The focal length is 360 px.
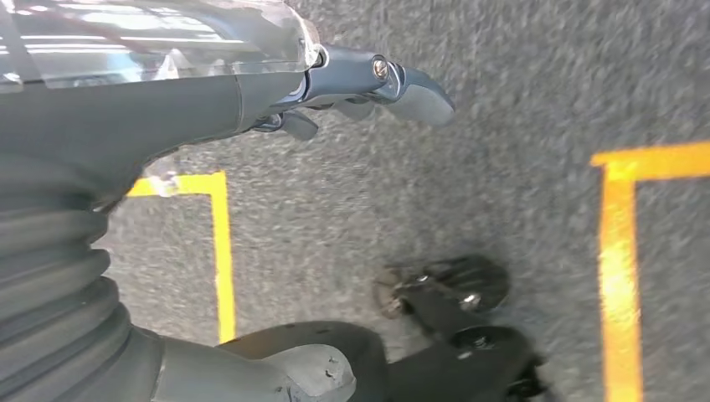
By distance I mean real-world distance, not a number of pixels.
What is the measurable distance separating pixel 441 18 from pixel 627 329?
503 mm

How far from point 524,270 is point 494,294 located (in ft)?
0.189

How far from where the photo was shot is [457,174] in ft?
1.775

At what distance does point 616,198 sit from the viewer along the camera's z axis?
18.58 inches

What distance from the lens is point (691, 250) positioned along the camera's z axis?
448 millimetres

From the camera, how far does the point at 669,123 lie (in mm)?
446

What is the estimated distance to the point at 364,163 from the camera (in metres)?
0.590

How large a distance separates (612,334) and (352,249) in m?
0.388

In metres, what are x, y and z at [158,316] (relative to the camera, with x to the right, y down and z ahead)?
(-0.425, 0.246, 0.781)

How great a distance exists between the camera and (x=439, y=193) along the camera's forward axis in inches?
21.78

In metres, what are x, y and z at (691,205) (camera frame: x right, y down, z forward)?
(0.418, 0.002, 0.445)

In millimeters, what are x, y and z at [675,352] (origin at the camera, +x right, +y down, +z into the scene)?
(412, 191, 462)

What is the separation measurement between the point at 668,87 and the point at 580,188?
0.155 metres

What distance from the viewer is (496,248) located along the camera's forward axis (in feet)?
1.739

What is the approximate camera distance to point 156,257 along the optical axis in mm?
767

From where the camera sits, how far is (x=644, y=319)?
47.1 cm

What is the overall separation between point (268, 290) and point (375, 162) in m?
0.312

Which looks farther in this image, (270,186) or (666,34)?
(270,186)

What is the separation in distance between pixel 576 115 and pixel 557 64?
0.073 metres

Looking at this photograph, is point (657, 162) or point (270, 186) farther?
point (270, 186)
